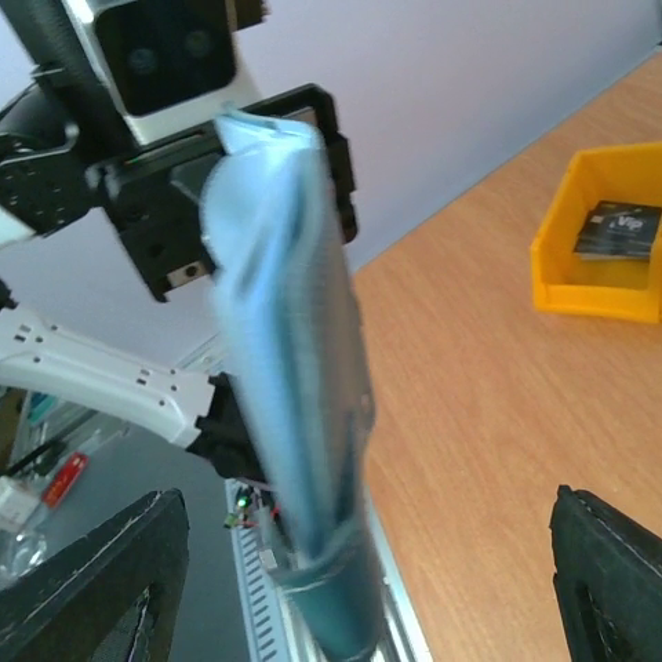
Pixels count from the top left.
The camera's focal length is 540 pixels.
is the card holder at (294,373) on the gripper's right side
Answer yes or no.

No

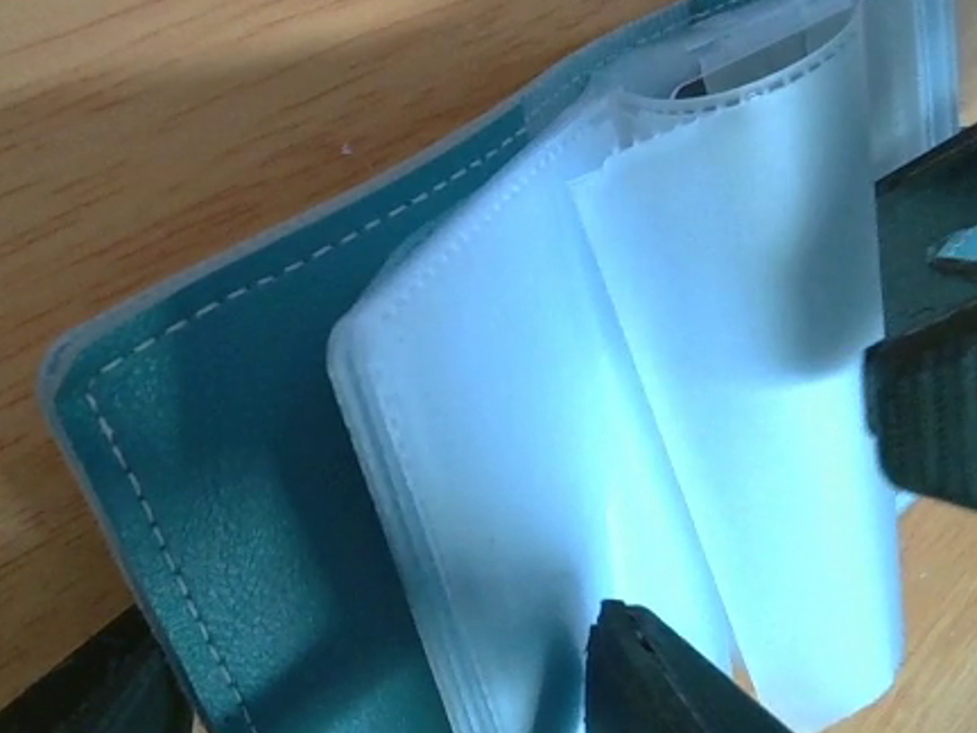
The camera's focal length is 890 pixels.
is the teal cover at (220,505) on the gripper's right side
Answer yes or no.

No

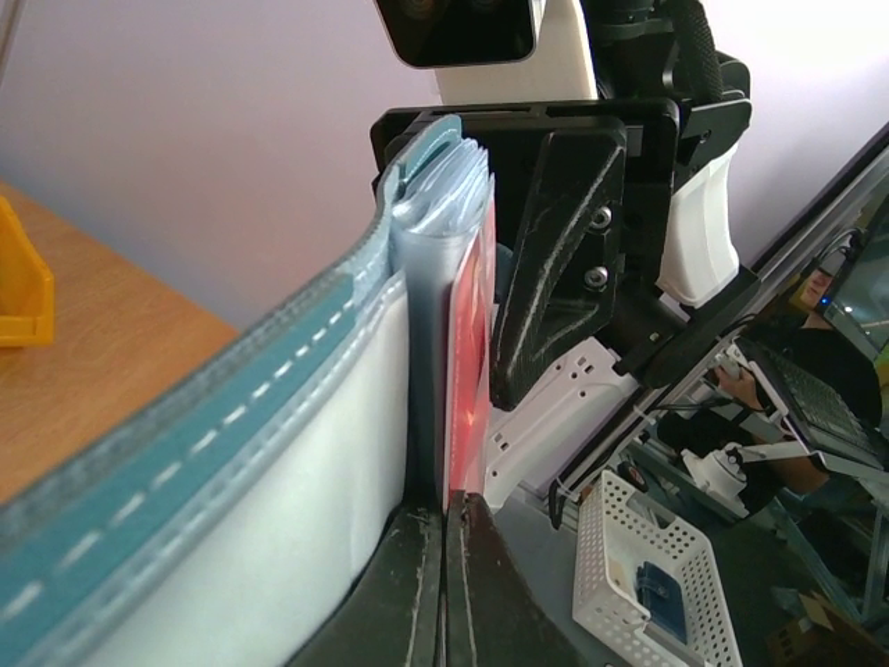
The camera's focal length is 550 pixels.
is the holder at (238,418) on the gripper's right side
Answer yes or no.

No

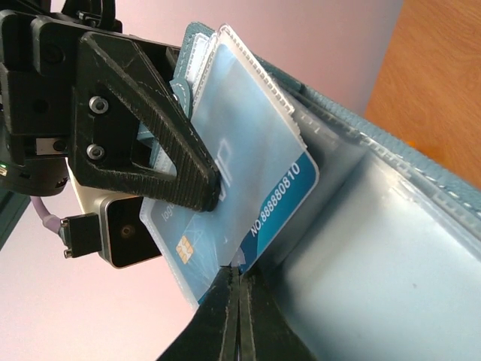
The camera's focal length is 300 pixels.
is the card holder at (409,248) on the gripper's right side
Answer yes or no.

Yes

